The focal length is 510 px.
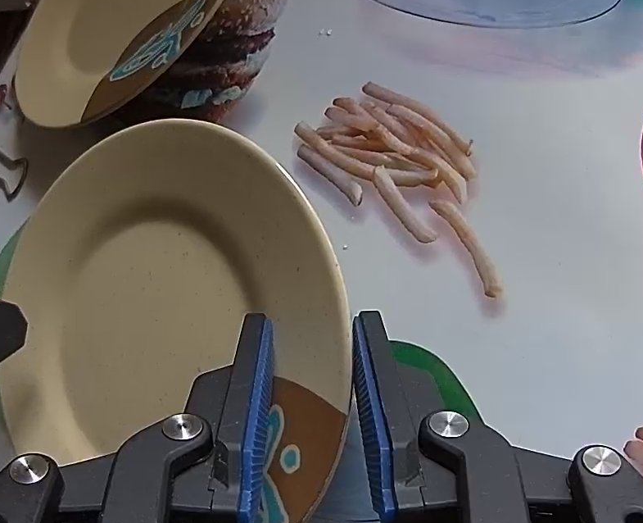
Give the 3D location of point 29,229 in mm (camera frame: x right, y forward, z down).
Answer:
(-111, 169, -9)

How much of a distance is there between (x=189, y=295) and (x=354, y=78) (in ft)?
0.289

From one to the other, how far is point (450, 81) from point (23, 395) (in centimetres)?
18.6

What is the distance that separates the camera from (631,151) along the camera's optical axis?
0.121 metres

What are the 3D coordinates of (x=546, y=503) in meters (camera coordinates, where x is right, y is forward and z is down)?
(0.035, 0.067, 0.039)

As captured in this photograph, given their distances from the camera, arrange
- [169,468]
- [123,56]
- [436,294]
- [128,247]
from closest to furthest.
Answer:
1. [169,468]
2. [436,294]
3. [128,247]
4. [123,56]

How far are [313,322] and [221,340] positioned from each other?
0.034m

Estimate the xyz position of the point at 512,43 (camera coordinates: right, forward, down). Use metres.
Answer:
(0.061, 0.140, -0.067)

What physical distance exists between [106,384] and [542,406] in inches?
5.31

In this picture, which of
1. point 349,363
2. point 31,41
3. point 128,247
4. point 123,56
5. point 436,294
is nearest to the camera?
point 349,363

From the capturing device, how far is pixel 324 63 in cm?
16.5

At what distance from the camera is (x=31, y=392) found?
0.161 meters

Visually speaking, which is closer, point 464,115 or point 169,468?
point 169,468

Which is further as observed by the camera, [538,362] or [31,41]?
[31,41]

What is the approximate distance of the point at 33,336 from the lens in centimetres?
16.6

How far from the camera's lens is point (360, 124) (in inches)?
6.12

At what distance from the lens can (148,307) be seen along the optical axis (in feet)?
0.500

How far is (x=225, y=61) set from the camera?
0.182 m

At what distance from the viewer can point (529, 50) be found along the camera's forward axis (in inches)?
5.43

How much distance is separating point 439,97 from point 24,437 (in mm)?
187

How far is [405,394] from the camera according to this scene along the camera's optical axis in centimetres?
9.3

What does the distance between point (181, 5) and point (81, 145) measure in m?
0.079

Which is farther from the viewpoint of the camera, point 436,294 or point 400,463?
point 436,294
